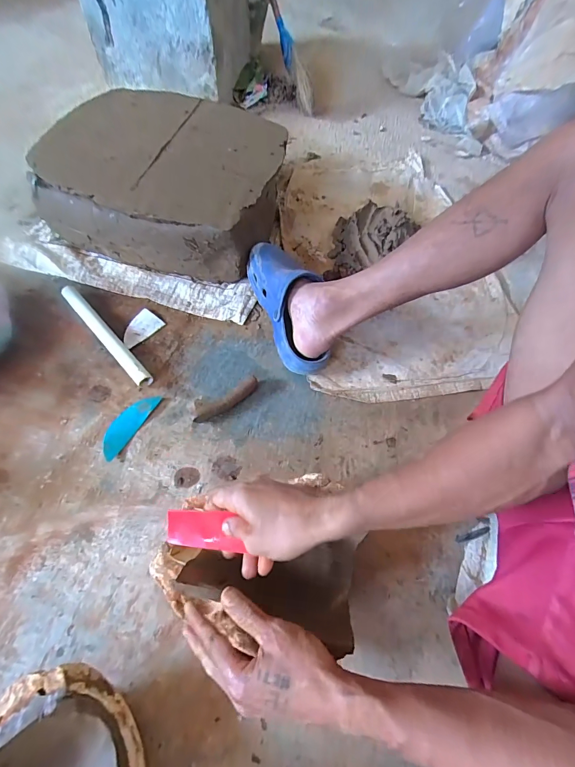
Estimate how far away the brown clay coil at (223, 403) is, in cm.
56.9
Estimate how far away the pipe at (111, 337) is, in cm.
62.2
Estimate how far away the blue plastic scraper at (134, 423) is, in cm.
55.1
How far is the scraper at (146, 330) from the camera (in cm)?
64.8
